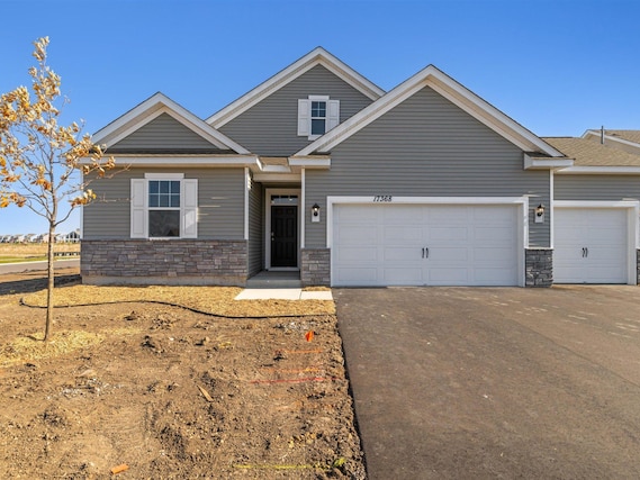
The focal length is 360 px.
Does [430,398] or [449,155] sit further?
[449,155]

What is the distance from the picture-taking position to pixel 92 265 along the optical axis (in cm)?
1006

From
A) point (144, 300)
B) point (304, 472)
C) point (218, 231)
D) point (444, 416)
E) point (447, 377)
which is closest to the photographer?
point (304, 472)

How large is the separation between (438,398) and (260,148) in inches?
442

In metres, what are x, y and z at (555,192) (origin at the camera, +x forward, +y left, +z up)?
(10.69, -6.97, 1.40)

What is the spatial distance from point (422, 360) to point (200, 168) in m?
7.95

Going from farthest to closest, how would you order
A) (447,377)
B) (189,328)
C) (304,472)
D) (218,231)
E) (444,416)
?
(218,231) > (189,328) > (447,377) > (444,416) > (304,472)

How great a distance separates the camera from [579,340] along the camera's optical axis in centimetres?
534

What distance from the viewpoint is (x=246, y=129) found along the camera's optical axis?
519 inches

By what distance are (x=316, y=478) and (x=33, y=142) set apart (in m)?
5.51

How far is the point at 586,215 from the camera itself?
1088 cm

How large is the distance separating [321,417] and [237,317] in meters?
3.73

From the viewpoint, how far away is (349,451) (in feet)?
8.74

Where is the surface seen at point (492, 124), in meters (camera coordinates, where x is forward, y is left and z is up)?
(10.12, -4.82, 3.25)

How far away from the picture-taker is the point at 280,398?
138 inches

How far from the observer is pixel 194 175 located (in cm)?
1006

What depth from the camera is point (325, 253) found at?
32.9 ft

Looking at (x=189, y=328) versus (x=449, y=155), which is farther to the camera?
(x=449, y=155)

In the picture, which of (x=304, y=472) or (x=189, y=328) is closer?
(x=304, y=472)

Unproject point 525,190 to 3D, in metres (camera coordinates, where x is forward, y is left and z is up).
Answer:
(10.17, -5.80, 1.40)

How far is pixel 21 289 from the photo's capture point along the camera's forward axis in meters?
10.2

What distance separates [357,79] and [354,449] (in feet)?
42.4

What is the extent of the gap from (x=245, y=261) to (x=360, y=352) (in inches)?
233
